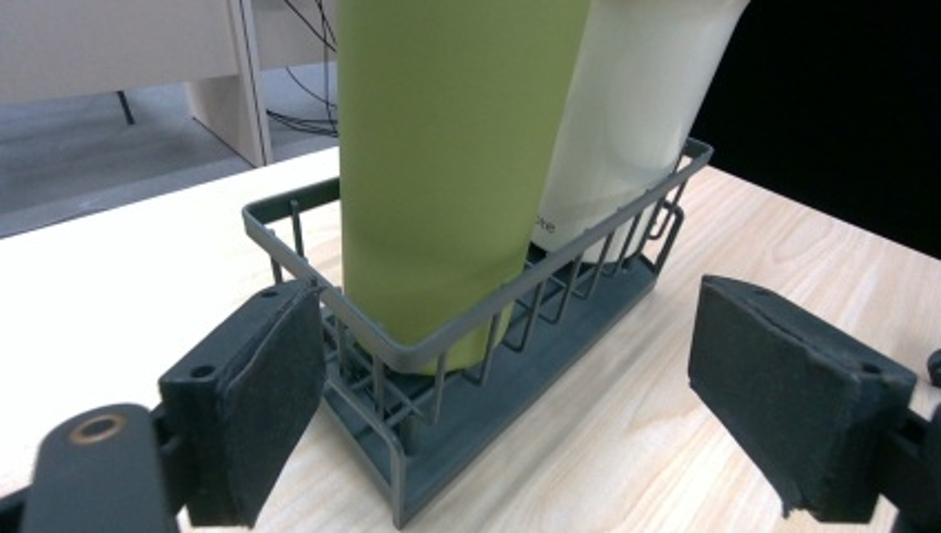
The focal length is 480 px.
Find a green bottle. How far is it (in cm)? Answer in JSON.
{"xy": [456, 65], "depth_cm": 11.5}
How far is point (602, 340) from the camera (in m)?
0.29
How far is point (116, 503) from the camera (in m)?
0.05
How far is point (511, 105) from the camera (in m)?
0.12
